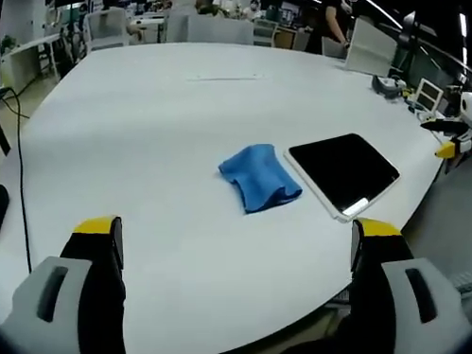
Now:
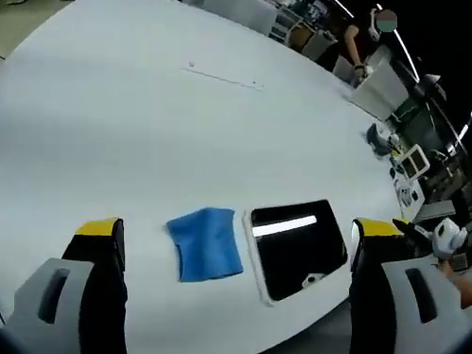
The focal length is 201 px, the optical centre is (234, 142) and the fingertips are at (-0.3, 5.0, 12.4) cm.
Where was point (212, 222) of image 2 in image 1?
[257, 155]
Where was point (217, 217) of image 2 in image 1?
[260, 150]
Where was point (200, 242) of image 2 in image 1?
[254, 173]
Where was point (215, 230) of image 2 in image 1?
[262, 160]
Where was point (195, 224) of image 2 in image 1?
[244, 162]
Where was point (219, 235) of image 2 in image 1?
[268, 163]
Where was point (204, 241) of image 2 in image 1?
[257, 171]
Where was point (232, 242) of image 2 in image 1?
[281, 168]
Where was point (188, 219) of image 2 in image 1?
[236, 158]
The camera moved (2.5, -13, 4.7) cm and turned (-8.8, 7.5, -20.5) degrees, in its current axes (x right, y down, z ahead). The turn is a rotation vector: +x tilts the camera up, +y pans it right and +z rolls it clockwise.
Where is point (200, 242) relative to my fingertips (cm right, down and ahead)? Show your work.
In image 1: (254, 173)
Lens distortion: too large to triangulate
Estimated depth ≈ 23.6 cm
Right of the camera ≈ -4.4 cm
Down from the camera ≈ 13.0 cm
Offset = (right, down, depth) - fingertips = (-4.4, 13.0, 23.6) - (-0.3, 5.0, 12.4) = (-4.1, 8.0, 11.2) cm
Between the fingers? no
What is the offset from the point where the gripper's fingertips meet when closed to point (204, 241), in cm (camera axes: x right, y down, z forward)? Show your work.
In image 1: (257, 171)
Lens distortion: too large to triangulate
Estimated depth ≈ 23.6 cm
Right of the camera ≈ -3.8 cm
Down from the camera ≈ 12.9 cm
Offset = (right, down, depth) - fingertips = (-3.8, 12.9, 23.6) - (-0.3, 5.0, 12.4) = (-3.5, 7.9, 11.2) cm
Between the fingers? no
